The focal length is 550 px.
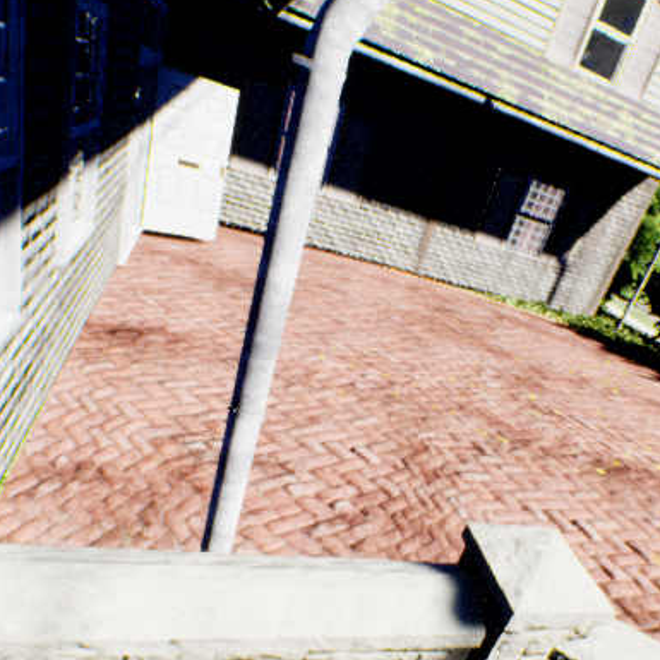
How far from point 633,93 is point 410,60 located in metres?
5.17

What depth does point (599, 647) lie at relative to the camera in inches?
70.9

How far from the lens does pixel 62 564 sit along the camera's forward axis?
165cm

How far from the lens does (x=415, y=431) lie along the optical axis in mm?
5193

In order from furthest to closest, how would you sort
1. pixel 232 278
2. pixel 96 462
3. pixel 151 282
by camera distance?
pixel 232 278, pixel 151 282, pixel 96 462

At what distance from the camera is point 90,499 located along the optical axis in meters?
3.45

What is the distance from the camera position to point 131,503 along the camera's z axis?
3.48 m

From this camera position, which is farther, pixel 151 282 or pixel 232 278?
pixel 232 278

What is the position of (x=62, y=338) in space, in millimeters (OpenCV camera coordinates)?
(-2027, 115, 4606)

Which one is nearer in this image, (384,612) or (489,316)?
(384,612)

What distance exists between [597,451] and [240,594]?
5.04 m

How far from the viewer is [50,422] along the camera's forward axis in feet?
13.5

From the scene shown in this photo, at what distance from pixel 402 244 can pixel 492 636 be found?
33.8 ft

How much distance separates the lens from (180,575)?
1698 millimetres

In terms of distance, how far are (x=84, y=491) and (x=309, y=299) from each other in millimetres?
5207

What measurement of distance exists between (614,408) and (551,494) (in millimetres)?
3181

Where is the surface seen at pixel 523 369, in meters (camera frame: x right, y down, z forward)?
(2.84, 0.59, 7.70)

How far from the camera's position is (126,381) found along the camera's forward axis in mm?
4895

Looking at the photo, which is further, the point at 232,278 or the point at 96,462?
the point at 232,278

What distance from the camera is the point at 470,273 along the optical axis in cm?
1212

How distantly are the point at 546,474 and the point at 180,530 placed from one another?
131 inches

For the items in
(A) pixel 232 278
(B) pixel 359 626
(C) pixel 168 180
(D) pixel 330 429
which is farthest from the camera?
(C) pixel 168 180

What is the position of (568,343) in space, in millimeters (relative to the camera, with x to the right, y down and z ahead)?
(4436, 267, 9757)
